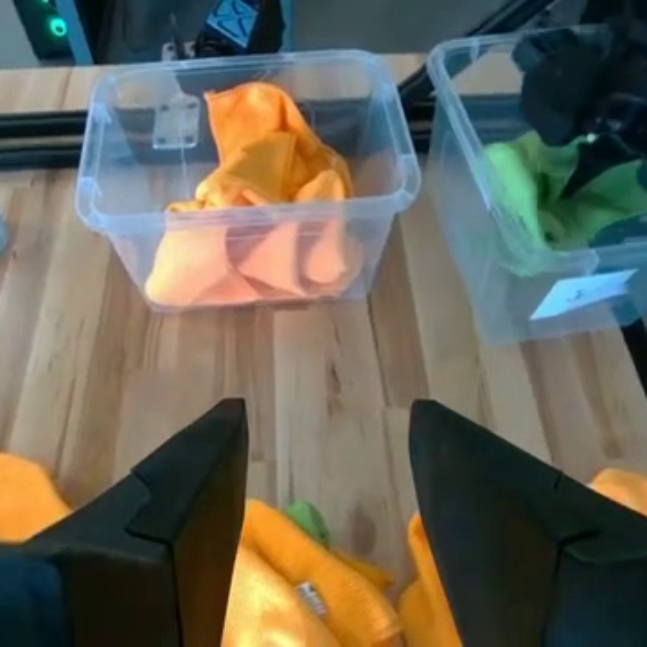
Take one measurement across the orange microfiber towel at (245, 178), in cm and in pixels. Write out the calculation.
True size ≈ 18.9 cm
Opposite edges: (237, 87), (256, 299)
Size in pixels = √((256 − 237)² + (299 − 87)²) = 213 px
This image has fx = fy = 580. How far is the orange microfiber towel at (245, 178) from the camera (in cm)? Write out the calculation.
Depth = focal length × true size ÷ size in pixels = 580 × 18.9 ÷ 213 = 51.5 cm
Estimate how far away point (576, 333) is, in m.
0.52
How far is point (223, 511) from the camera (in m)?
0.08
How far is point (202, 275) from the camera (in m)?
0.49
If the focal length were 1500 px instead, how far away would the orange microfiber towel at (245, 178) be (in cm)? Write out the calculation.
Depth = focal length × true size ÷ size in pixels = 1500 × 18.9 ÷ 213 = 133.1 cm
